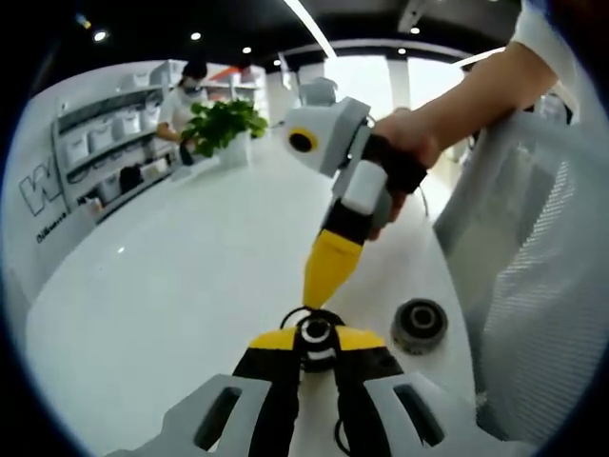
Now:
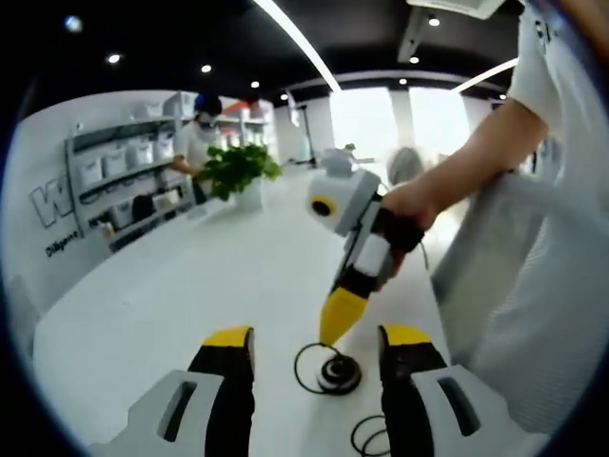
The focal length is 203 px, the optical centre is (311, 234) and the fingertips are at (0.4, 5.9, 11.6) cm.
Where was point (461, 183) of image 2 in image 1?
[469, 114]
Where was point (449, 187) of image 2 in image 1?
[454, 117]
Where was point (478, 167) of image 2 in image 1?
[485, 101]
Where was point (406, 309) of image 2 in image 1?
[408, 262]
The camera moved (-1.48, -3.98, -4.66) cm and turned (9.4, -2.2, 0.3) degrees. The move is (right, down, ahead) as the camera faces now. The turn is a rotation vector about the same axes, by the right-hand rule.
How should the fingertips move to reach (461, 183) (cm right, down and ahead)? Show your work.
Match in image 1: (469, 114)
Lens distortion: too large to triangulate
Depth: about 19.2 cm
Right of the camera: about 18.4 cm
Down from the camera: about -6.2 cm
Offset = (right, down, depth) - fingertips = (18.4, -6.2, 19.2) - (0.4, 5.9, 11.6) = (18.0, -12.1, 7.6) cm
Between the fingers? no
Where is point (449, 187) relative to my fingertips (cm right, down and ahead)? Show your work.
Match in image 1: (454, 117)
Lens distortion: too large to triangulate
Depth: about 19.9 cm
Right of the camera: about 16.7 cm
Down from the camera: about -5.7 cm
Offset = (right, down, depth) - fingertips = (16.7, -5.7, 19.9) - (0.4, 5.9, 11.6) = (16.3, -11.6, 8.3) cm
Between the fingers? no
